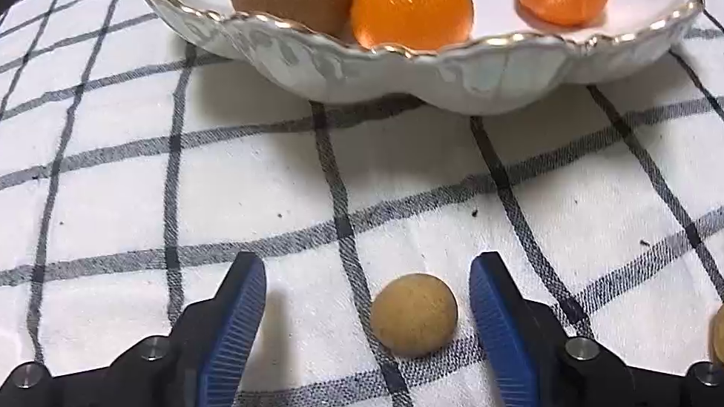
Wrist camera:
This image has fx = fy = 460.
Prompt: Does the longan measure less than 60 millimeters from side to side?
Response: Yes

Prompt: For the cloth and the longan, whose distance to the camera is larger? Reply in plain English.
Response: I'd go with the cloth.

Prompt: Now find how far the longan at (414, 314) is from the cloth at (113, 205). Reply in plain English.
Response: The distance is about 123 millimeters.

